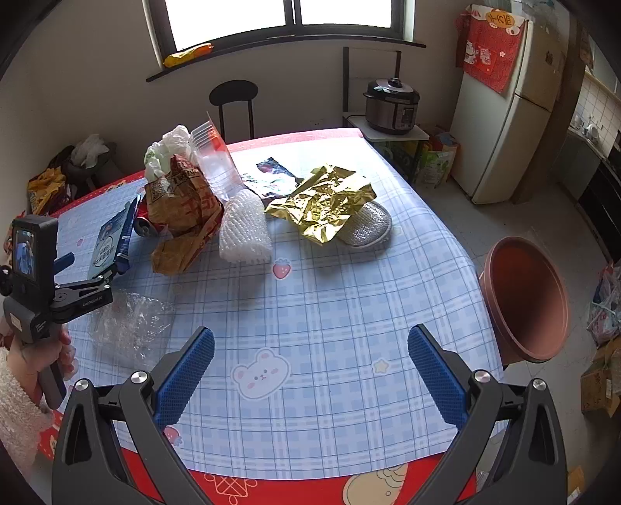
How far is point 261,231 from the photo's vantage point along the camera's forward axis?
0.309 metres

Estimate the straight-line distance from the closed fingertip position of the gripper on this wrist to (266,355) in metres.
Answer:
0.160

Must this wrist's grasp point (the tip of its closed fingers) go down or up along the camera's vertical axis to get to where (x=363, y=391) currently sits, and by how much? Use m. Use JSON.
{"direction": "down", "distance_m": 0.109}

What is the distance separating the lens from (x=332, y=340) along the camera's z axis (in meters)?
0.265

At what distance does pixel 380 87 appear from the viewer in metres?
0.881

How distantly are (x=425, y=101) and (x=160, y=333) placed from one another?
5.966ft

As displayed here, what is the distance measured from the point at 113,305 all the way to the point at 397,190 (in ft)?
1.620

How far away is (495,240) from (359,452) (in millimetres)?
1542

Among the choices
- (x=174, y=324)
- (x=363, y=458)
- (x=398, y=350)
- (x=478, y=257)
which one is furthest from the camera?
(x=478, y=257)

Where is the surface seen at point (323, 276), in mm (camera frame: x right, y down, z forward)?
(18, 24, 311)

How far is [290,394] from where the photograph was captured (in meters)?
0.234

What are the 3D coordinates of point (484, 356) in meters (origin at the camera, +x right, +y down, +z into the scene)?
(0.196, 0.109, 0.197)

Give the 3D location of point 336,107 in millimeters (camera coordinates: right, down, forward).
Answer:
(162, -908, 1226)

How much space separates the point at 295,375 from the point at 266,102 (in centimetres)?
133.1

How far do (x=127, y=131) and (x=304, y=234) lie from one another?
54.14 inches

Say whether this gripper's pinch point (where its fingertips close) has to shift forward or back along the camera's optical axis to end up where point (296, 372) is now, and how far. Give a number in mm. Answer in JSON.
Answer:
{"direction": "forward", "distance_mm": 118}

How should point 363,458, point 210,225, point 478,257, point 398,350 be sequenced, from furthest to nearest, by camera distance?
1. point 478,257
2. point 210,225
3. point 398,350
4. point 363,458

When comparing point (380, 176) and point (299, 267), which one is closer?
point (299, 267)

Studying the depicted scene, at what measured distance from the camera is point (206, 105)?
3.276 feet

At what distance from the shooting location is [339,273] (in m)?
0.313

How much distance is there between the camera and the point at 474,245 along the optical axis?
117.1 centimetres

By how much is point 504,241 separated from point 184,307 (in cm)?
56.9

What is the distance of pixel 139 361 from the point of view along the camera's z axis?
0.235 m

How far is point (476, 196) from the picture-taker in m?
1.282

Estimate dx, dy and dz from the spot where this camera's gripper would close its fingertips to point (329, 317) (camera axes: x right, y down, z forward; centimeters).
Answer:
(2.3, 3.4, 15.1)

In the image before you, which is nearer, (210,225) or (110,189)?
(210,225)

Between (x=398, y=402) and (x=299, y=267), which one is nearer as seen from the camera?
(x=398, y=402)
